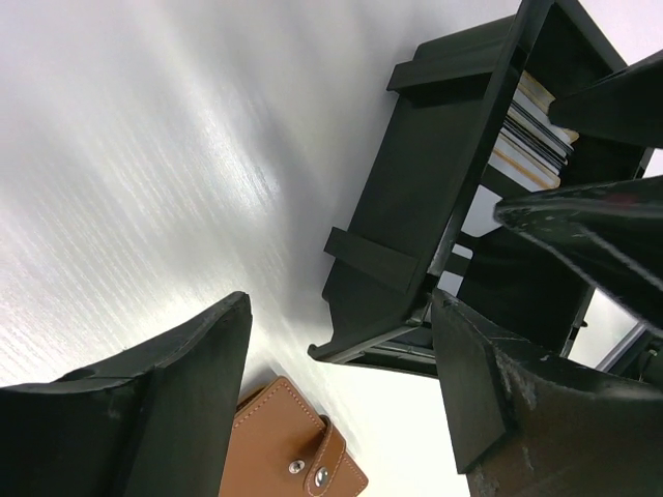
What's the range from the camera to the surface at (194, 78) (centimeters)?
16.6 cm.

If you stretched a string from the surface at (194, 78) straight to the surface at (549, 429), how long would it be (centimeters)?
17.0 cm.

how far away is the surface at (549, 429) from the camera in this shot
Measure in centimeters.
6.3 cm.

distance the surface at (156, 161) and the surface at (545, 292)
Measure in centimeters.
21.0 cm.

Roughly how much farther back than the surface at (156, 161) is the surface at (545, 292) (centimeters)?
6.0 cm.

